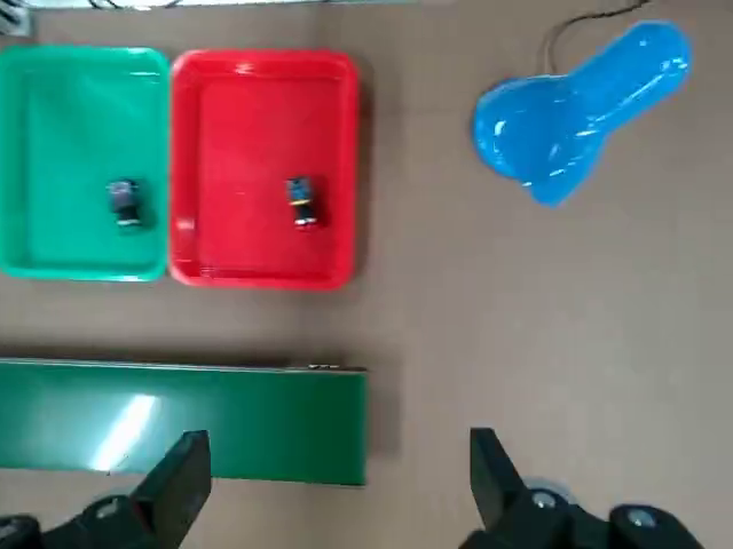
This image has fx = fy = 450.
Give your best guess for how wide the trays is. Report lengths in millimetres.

approximately 265 millimetres

